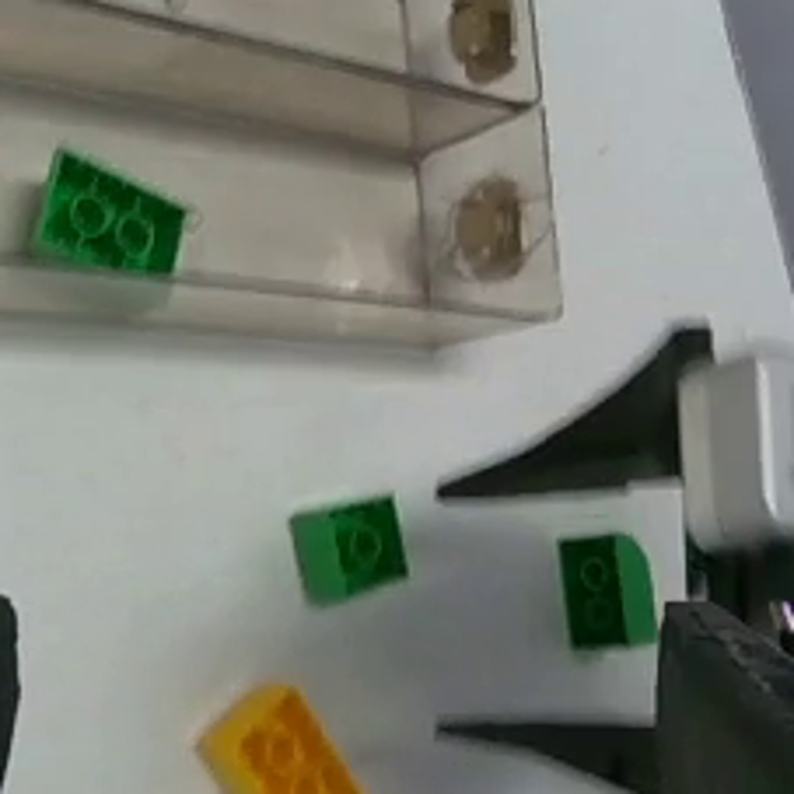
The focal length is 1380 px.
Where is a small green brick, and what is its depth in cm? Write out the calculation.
Pixel: (603, 568)
Edges: (603, 536), (616, 643)
Apparent size = √((616 - 603)² + (643 - 536)²) = 108 px
True size ≈ 4.4 cm
Distance from the camera = focal length · true size / apparent size = 1380 · 4.4 / 108 = 56.2 cm
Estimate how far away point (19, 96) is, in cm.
43.5
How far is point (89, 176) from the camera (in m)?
0.423
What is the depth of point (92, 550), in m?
0.434
